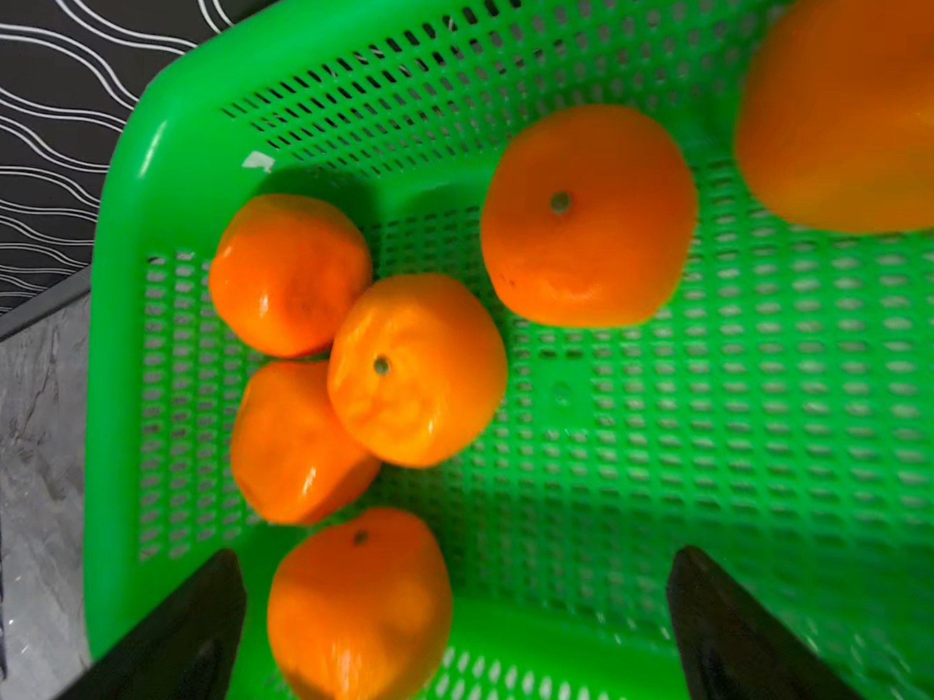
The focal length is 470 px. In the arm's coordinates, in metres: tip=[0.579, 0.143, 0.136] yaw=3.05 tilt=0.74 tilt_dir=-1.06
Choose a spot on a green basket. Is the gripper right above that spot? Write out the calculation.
Green basket: at (876, 411)
Spot straight below the gripper: (587, 476)
Offset right in the picture ≈ 0.094 m
Offset up in the picture ≈ 0.028 m
Picture right, in the arm's axes = (cos(yaw), sin(yaw)) = (cos(3.05), sin(3.05)) = (-0.996, 0.091)
Picture up, in the arm's axes = (-sin(yaw), cos(yaw)) = (-0.091, -0.996)
Move = offset right × picture right + offset up × picture up = 0.094 × (-0.996, 0.091) + 0.028 × (-0.091, -0.996) = (-0.096, -0.019) m
New position = tip + move = (0.579, 0.143) + (-0.096, -0.019) = (0.483, 0.124) m
Distance to move = √((-0.096)² + (-0.019)²) = 0.098 m
Lined up (within 0.02 m)? 0.098 ≥ 0.02, so no
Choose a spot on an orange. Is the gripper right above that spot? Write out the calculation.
Orange: at (590, 201)
Spot straight below the gripper: (587, 476)
Offset right in the picture ≈ 0.016 m
Offset up in the picture ≈ 0.087 m
Picture right, in the arm's axes = (cos(yaw), sin(yaw)) = (cos(3.05), sin(3.05)) = (-0.996, 0.091)
Picture up, in the arm's axes = (-sin(yaw), cos(yaw)) = (-0.091, -0.996)
Move = offset right × picture right + offset up × picture up = 0.016 × (-0.996, 0.091) + 0.087 × (-0.091, -0.996) = (-0.024, -0.085) m
New position = tip + move = (0.579, 0.143) + (-0.024, -0.085) = (0.555, 0.058) m
Distance to move = √((-0.024)² + (-0.085)²) = 0.088 m
Lined up (within 0.02 m)? 0.088 ≥ 0.02, so no
